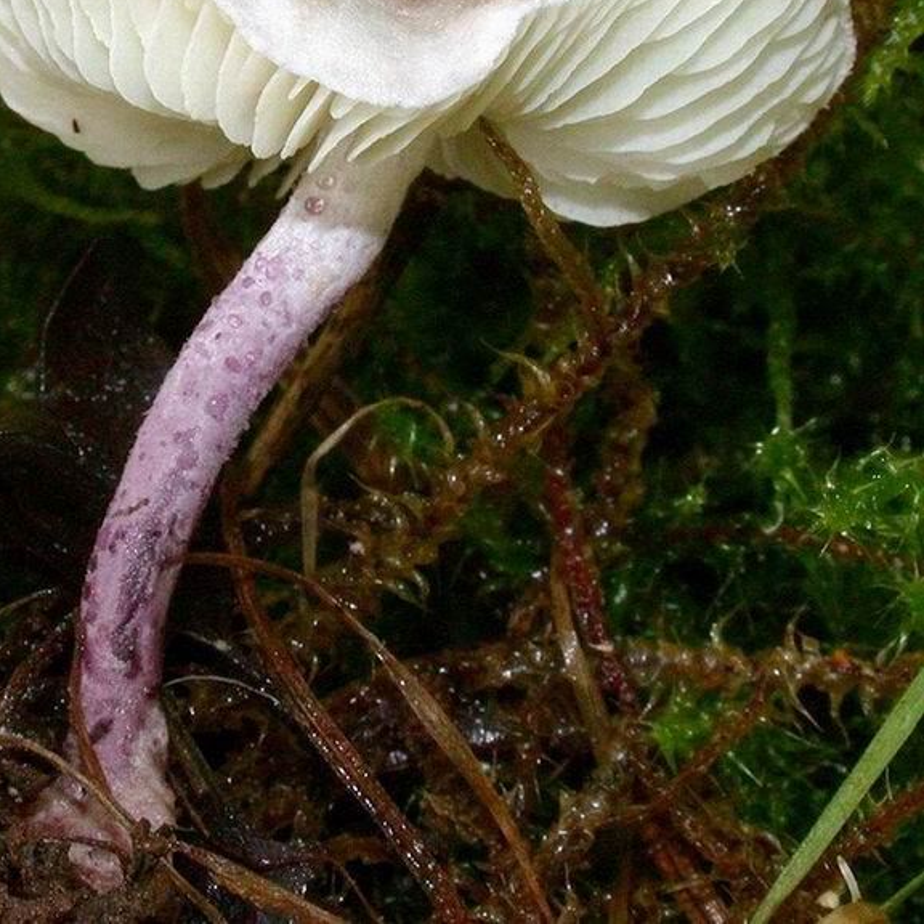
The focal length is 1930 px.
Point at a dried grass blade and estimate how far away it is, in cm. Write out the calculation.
Position in the image: (427, 721)
Edge pixels: (218, 554), (549, 919)
Size in the image = sqrt((549 - 218)**2 + (919 - 554)**2) = 493 px
Physical size ~ 2.1 cm
Depth = focal length * physical size / size in the image = 1930 * 2.1 / 493 = 8.2 cm
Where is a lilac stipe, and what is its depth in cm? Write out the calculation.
Position in the image: (188, 475)
Edge pixels: (53, 828), (336, 154)
Size in the image = sqrt((336 - 53)**2 + (828 - 154)**2) = 731 px
Physical size ~ 3.2 cm
Depth = focal length * physical size / size in the image = 1930 * 3.2 / 731 = 8.4 cm
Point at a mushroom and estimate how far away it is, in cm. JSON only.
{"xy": [355, 137], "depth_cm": 8.0}
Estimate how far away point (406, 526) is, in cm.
8.7
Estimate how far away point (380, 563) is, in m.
0.087
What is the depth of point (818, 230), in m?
0.107
